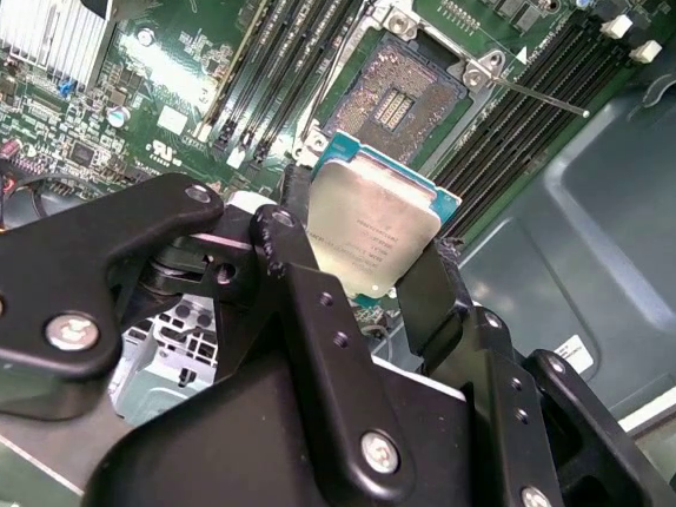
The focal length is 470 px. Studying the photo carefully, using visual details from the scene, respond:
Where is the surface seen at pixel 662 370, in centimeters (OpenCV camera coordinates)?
(10.7, 3.9, 15.3)

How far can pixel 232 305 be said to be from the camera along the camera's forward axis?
108 mm

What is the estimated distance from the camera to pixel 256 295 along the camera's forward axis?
0.352ft

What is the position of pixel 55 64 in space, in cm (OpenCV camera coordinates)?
(-13.7, -9.2, 22.2)

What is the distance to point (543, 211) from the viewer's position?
24.9cm

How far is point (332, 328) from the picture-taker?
7.9cm

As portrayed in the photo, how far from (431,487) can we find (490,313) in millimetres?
66

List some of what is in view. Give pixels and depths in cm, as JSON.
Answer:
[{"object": "thin locking lever", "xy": [539, 96], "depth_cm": 23.2}, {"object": "cpu", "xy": [375, 226], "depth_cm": 14.6}]

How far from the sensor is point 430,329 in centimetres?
13.3

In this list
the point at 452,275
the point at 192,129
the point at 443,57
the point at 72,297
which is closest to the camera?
the point at 72,297

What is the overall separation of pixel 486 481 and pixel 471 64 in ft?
0.666

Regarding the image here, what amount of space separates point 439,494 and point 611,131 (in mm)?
230

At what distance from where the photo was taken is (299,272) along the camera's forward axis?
0.089 meters

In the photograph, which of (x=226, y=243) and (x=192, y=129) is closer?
(x=226, y=243)

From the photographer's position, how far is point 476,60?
0.738 feet

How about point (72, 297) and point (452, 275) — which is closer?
point (72, 297)

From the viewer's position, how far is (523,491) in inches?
2.72

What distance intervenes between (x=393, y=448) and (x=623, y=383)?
0.137m
